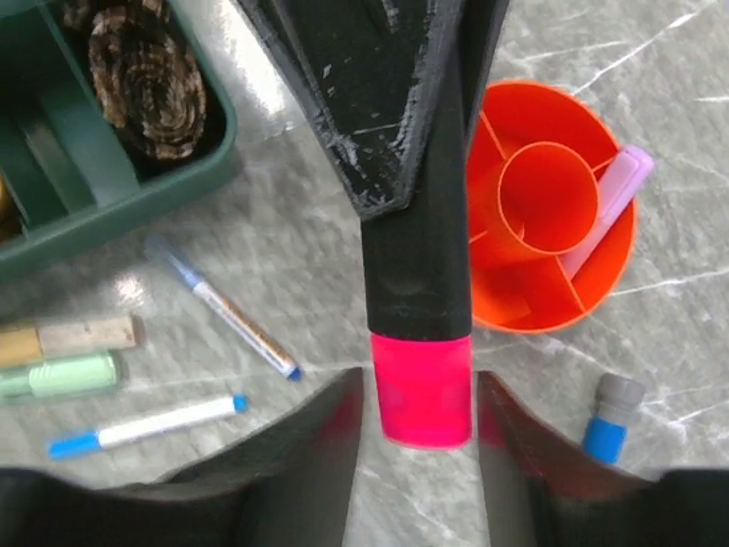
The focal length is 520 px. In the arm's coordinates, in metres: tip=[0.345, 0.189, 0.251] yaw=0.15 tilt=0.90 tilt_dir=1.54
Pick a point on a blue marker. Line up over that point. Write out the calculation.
Blue marker: at (157, 249)
Spot straight below the gripper: (416, 381)
Error right in the image ~ -0.136 m
Error up in the image ~ 0.064 m
Image right, in the arm's axes = (cos(yaw), sin(yaw)) = (cos(0.15), sin(0.15)) = (0.989, 0.149)
Image up, in the arm's axes = (-sin(yaw), cos(yaw)) = (-0.149, 0.989)
Move = error right * image right + error up * image up = -0.136 * (0.989, 0.149) + 0.064 * (-0.149, 0.989) = (-0.144, 0.043) m
New position = tip + move = (0.345, 0.189) + (-0.144, 0.043) = (0.201, 0.232) m
Length of the move = sqrt((-0.144)**2 + 0.043**2) = 0.150 m
Lined up already (within 0.02 m)? 0.150 >= 0.02, so no
